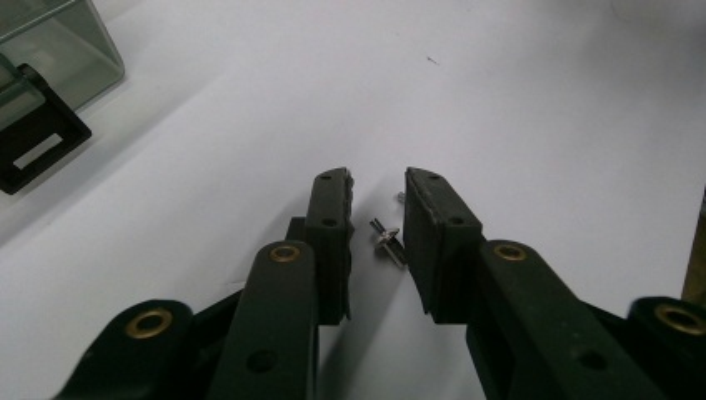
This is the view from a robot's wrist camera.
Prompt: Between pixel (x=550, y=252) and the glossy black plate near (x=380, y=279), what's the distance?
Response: Not in the image.

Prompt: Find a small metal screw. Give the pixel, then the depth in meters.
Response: (x=385, y=240), 0.111 m

